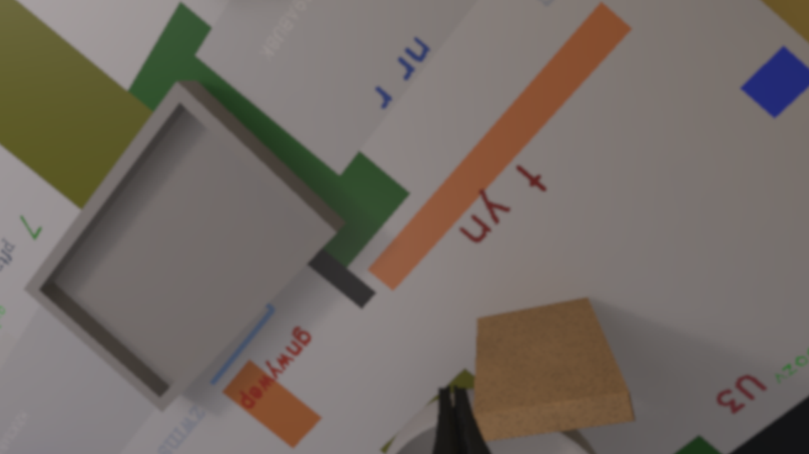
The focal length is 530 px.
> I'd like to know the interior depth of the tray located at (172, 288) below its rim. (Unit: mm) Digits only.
12
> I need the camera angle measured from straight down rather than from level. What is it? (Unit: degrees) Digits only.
19
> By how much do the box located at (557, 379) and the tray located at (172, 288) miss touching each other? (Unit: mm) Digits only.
94
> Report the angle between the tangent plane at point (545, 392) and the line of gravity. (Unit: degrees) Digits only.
0
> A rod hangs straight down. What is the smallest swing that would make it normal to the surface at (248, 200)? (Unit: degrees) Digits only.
0
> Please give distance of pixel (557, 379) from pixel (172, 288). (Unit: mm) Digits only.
232
